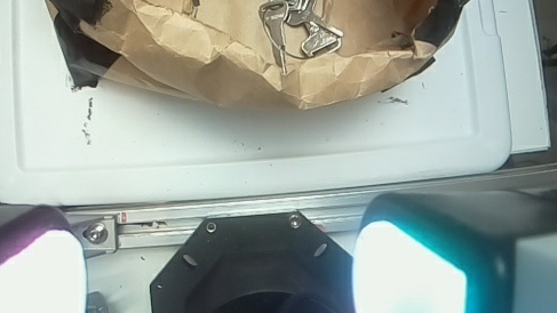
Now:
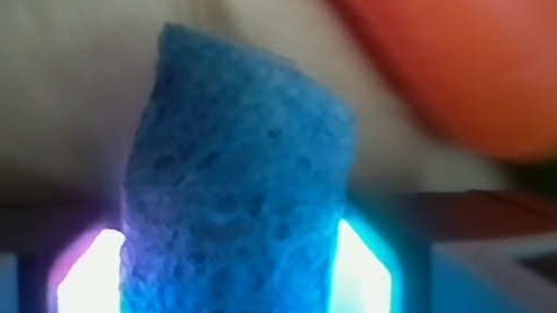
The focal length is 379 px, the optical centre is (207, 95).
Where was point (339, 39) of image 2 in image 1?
out of view
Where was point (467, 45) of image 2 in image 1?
out of view
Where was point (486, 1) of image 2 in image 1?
out of view
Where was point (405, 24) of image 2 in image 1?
out of view
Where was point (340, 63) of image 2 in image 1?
out of view
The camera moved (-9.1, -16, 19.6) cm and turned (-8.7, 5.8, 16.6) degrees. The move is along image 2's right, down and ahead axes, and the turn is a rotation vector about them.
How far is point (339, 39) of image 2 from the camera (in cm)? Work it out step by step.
In image 1: out of view, so can't triangulate
Depth by eye ≈ 8.4 cm
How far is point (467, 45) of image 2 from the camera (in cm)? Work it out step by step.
In image 1: out of view, so can't triangulate
Depth by eye ≈ 6.8 cm
